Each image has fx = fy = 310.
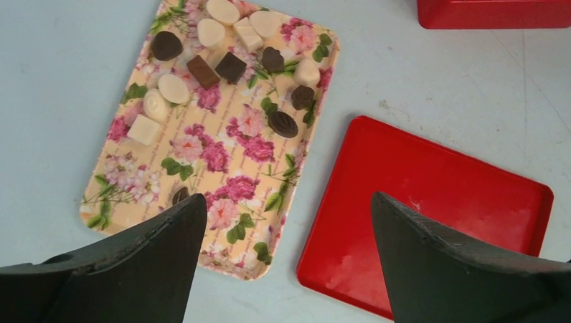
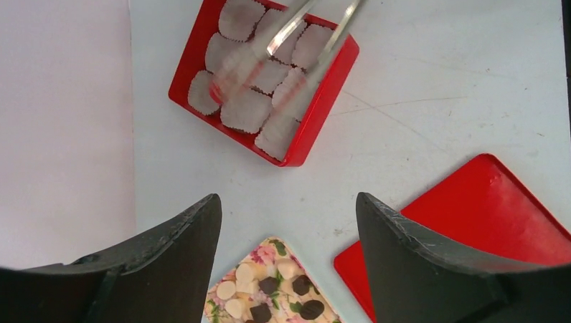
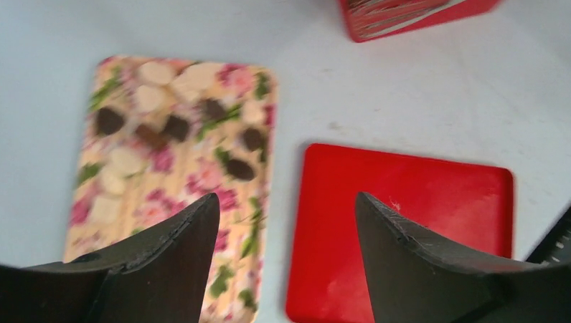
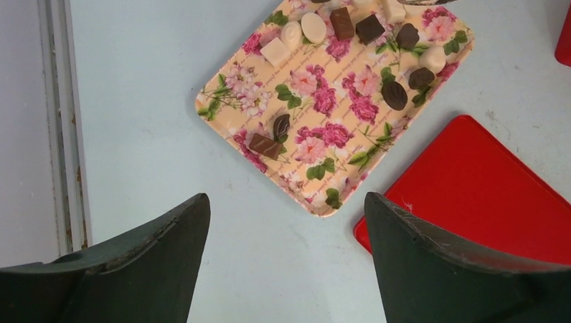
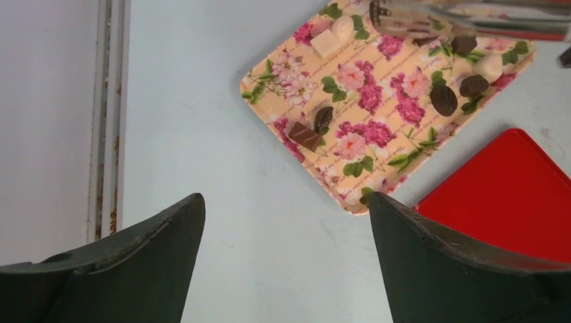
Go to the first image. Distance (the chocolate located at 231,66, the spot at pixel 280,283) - 25 cm
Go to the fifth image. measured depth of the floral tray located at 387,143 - 35 cm
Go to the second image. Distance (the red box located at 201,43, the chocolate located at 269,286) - 41 cm
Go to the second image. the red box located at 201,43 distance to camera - 52 cm
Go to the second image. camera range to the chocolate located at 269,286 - 47 cm
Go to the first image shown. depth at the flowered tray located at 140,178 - 34 cm
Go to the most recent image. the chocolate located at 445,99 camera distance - 34 cm
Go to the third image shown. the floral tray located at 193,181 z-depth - 36 cm
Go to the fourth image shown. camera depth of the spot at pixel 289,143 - 37 cm
